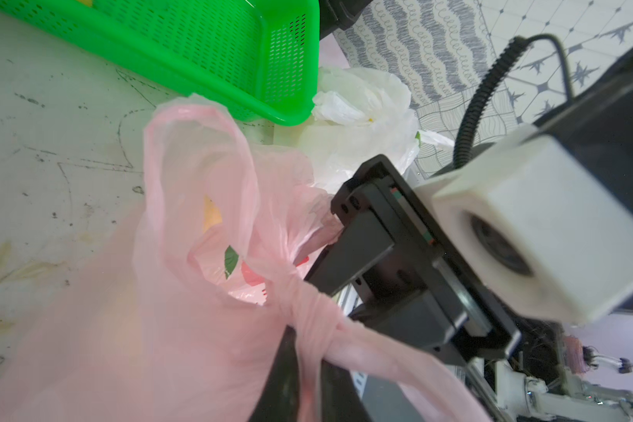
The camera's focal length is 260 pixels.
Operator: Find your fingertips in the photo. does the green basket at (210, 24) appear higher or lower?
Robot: The green basket at (210, 24) is higher in the photo.
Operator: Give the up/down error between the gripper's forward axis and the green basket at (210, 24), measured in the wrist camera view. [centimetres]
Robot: 11 centimetres up relative to the gripper axis.
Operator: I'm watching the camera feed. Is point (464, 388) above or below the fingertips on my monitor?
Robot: In the image, point (464, 388) is below the fingertips.
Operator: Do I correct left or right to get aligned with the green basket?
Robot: Hmm, left.
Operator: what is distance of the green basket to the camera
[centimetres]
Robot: Approximately 37 centimetres.
